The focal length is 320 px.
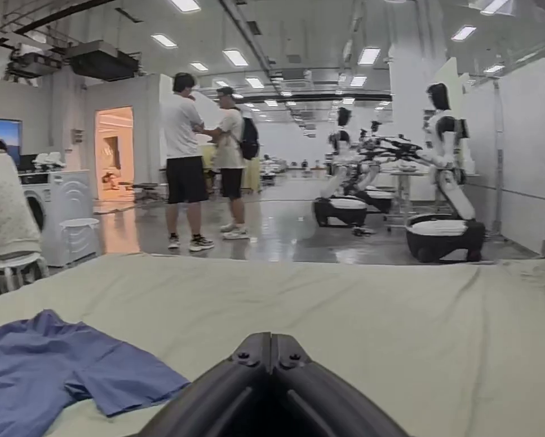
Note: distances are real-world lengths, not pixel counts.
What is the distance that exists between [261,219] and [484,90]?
143.22 inches

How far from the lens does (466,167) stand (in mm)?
3311

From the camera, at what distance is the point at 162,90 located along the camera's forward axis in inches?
281.44

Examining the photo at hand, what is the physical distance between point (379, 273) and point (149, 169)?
23.946 feet

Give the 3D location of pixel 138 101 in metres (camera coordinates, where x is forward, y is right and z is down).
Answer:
(7.114, -3.308, -2.841)

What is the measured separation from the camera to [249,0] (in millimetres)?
6804

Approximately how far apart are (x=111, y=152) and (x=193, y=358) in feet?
27.309

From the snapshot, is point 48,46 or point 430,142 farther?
point 48,46

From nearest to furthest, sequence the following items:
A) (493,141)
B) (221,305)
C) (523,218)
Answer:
(221,305) → (523,218) → (493,141)

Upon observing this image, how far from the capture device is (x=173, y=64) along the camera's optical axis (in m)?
8.077

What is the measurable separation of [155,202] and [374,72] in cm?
659.6

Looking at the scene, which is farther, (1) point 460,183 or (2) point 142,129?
(2) point 142,129

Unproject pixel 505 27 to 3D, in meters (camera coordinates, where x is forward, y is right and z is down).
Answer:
(6.062, 6.294, -4.980)

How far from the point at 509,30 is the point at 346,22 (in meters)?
4.641

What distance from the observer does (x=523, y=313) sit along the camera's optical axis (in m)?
0.666

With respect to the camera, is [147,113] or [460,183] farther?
[147,113]

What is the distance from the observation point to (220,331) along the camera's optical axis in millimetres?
708

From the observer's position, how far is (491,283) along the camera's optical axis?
0.899 meters

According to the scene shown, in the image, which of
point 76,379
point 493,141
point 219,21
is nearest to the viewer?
point 76,379

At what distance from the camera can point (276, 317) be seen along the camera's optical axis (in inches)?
30.93

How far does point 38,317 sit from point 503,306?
1217 mm

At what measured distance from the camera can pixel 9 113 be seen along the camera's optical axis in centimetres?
537.0

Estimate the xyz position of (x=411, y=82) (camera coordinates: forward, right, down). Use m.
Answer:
(5.680, 2.799, -2.701)
